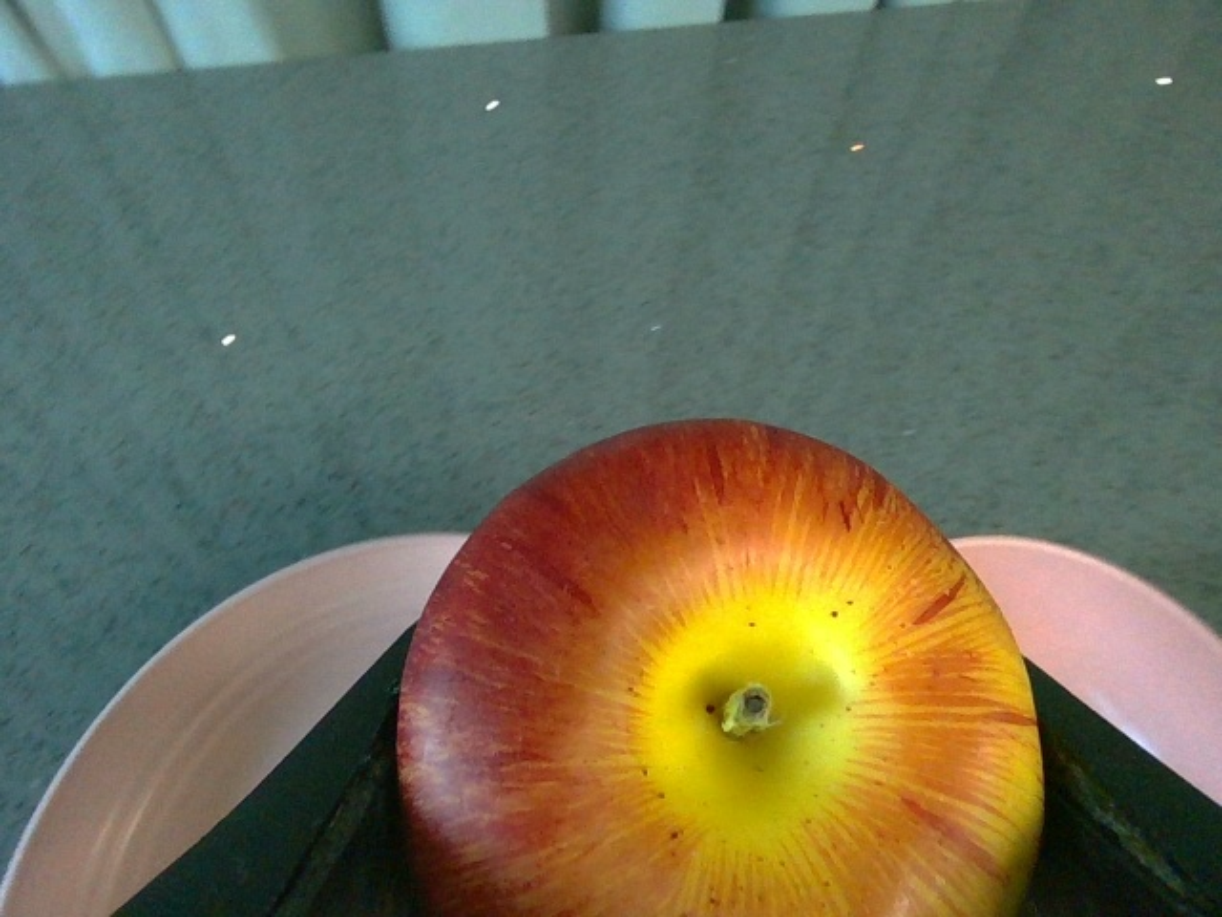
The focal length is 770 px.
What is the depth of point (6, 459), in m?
0.278
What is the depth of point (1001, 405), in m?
0.324
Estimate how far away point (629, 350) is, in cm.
32.6
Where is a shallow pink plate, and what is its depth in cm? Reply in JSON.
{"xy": [1114, 639], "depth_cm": 22.6}
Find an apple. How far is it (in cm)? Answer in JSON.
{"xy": [715, 682], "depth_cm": 7.2}
